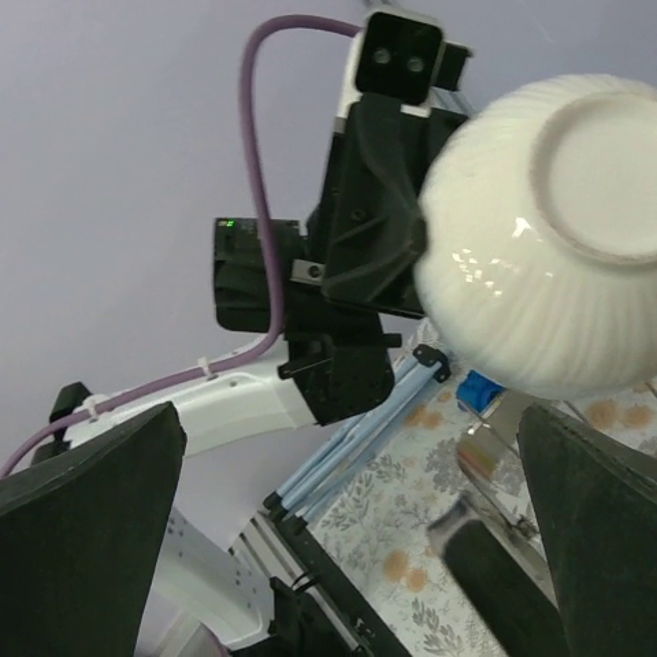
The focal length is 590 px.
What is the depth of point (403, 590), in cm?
69.7
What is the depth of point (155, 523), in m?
0.13
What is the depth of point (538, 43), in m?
0.76
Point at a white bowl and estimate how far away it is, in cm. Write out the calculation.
Pixel: (583, 201)
Opposite edges: (582, 77), (582, 394)
Size in the image = 394 - 77 = 317 px
Real size ≈ 10.7 cm
Depth = focal length × real size / size in the image = 590 × 10.7 / 317 = 19.9 cm
